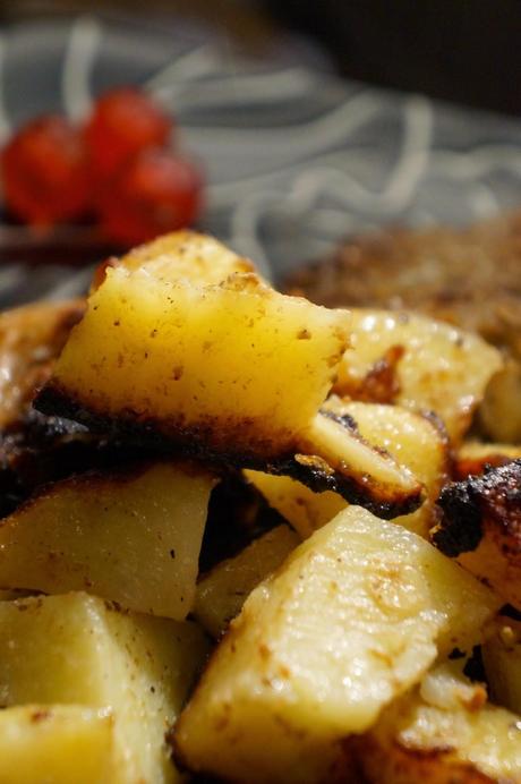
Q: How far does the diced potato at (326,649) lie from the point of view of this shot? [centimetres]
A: 11.3 cm
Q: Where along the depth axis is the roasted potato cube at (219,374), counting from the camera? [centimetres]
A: 12.1 cm
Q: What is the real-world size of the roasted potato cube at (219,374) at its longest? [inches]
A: 1.2 in
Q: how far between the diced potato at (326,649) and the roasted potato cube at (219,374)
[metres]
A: 0.023 m
